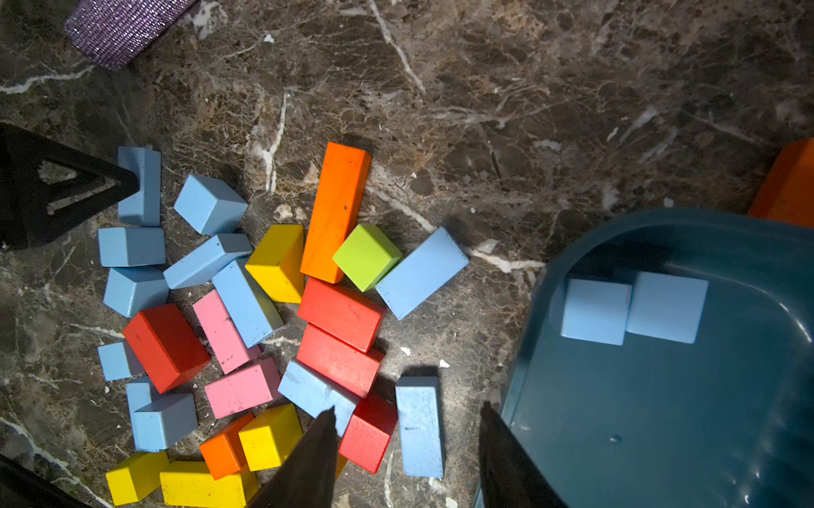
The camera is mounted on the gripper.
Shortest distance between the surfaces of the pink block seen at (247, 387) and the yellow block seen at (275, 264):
4.6cm
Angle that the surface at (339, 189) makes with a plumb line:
88°
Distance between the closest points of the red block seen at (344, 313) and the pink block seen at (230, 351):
5.5cm
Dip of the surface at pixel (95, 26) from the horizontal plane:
34°
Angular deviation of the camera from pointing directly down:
13°
